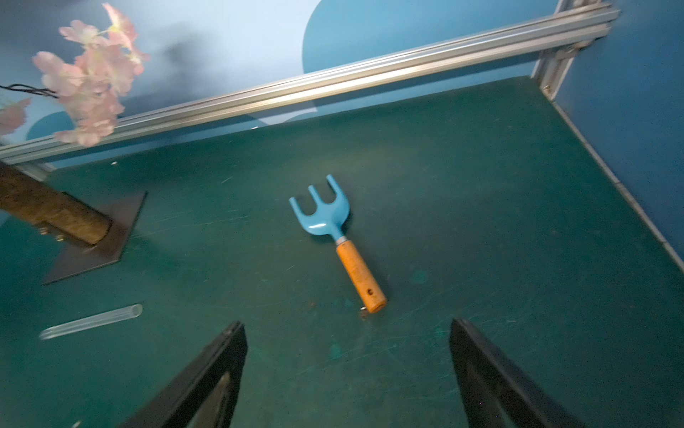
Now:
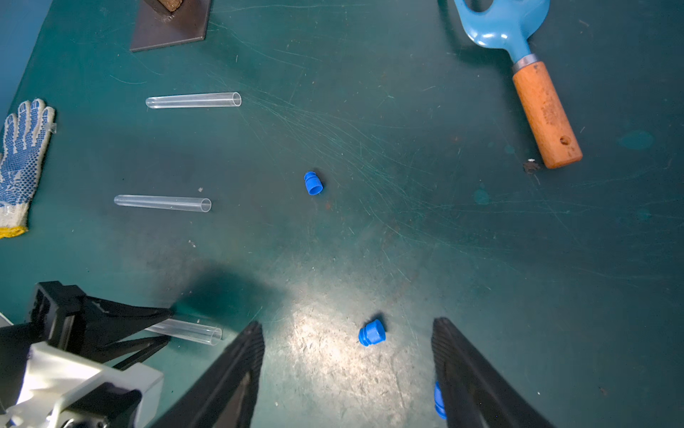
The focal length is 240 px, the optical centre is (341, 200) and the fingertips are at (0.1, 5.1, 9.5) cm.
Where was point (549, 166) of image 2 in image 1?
[371, 312]
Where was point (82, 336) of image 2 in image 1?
out of view
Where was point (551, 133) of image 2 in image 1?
[361, 288]
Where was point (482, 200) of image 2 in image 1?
[336, 354]
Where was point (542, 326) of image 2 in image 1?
out of view
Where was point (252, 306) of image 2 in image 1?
out of view
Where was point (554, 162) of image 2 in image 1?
[370, 308]
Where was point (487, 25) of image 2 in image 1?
[315, 222]
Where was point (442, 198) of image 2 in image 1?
[307, 361]
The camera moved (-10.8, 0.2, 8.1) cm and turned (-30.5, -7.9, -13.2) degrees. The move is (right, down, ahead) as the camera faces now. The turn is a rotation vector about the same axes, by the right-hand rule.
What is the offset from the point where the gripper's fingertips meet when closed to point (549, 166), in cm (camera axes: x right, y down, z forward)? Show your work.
Same point in image 1: (371, 312)
Lens distortion: small
With the camera's turn undone = (371, 312) rotated by (30.5, 7.9, 13.2) degrees = (391, 186)
Shift in x = 391 - 549 = -158 px
Pixels from centre = 391 - 341 = 50 px
Depth = (focal length * move right - pixels from centre * move ahead) / shift = (240 * (-10.8) - 50 * 8.1) / (-158) = (-2592 - 405) / (-158) = -2997 / (-158) = 19.0 cm
Right of the camera ≈ 16.5 cm
Down from the camera ≈ -2.4 cm
Offset = (right, down, depth) - fingertips = (16.5, -2.4, 19.0) - (0.1, 5.1, 9.5) = (16.4, -7.5, 9.5) cm
Between the fingers? no
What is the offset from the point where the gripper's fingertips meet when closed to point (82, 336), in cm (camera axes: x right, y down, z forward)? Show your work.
Same point in image 1: out of view, so can't triangulate
Estimated depth ≈ 19.2 cm
Right of the camera ≈ -20.8 cm
Down from the camera ≈ 10.2 cm
Offset = (right, down, depth) - fingertips = (-20.8, 10.2, 19.2) - (0.1, 5.1, 9.5) = (-20.9, 5.1, 9.7) cm
Between the fingers? no
